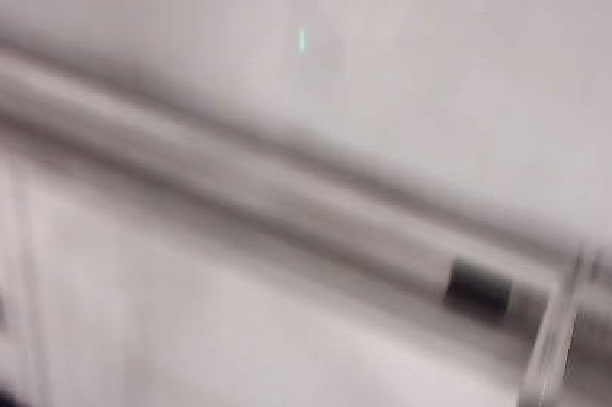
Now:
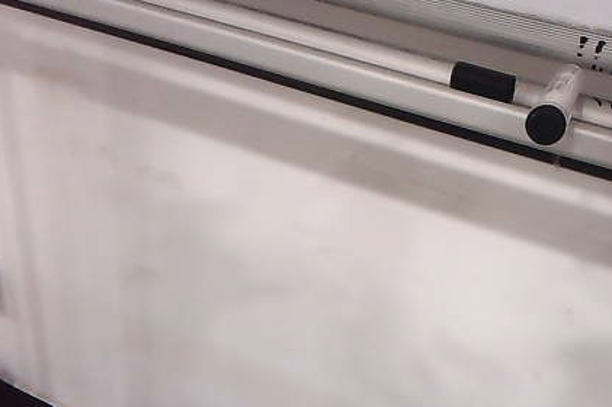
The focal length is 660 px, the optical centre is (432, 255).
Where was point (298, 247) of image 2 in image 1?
[298, 308]
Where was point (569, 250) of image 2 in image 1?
hidden
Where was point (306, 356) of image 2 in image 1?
out of view
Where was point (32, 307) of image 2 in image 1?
[34, 332]
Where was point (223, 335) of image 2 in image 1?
[221, 379]
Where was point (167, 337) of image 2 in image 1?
[166, 375]
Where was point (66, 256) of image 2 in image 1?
[68, 290]
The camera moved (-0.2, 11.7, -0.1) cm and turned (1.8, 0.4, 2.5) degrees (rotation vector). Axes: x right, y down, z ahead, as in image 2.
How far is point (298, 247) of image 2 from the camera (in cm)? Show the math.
Same point in image 1: (298, 308)
Lens distortion: small
With the camera's turn undone = (298, 308) rotated by (-1.8, -0.4, -2.5) degrees = (296, 335)
Parallax in y = 335 - 247 = 88 px
Pixels from centre = 335 - 255 = 80 px
Depth = (focal length * move down - pixels from centre * move ahead) / parallax = (660 * 11.7 - 80 * (-0.1)) / 88 = (7722 - (-8)) / 88 = 7730 / 88 = 87.8 cm
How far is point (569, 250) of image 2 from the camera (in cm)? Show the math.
Same point in image 1: hidden, so can't triangulate
Depth by eye ~ 73.0 cm
